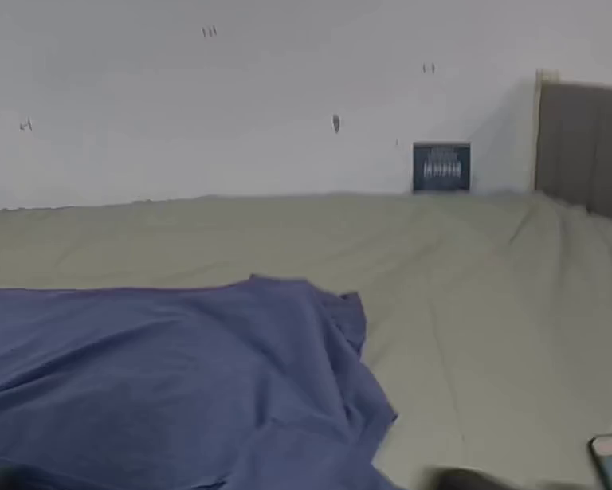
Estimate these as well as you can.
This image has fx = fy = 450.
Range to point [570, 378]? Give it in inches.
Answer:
17.8 inches.
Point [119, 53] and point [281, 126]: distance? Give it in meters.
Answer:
0.531 meters.
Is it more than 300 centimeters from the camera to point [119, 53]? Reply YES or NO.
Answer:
NO.
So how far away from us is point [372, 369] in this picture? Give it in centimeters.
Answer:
48.9 centimeters.
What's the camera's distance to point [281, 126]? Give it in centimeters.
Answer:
128.0 centimeters.
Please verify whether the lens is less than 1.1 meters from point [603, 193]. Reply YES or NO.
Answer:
YES.
